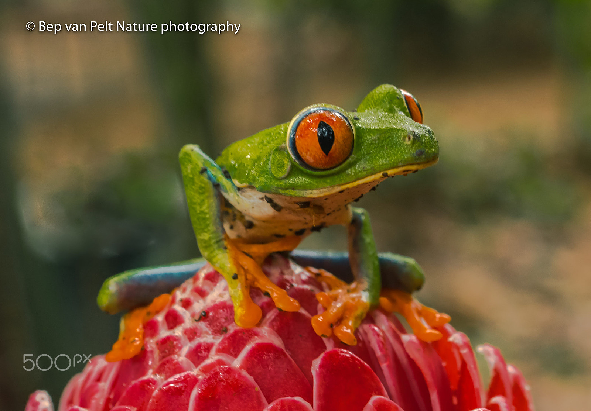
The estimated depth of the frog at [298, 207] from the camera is 0.098 m.
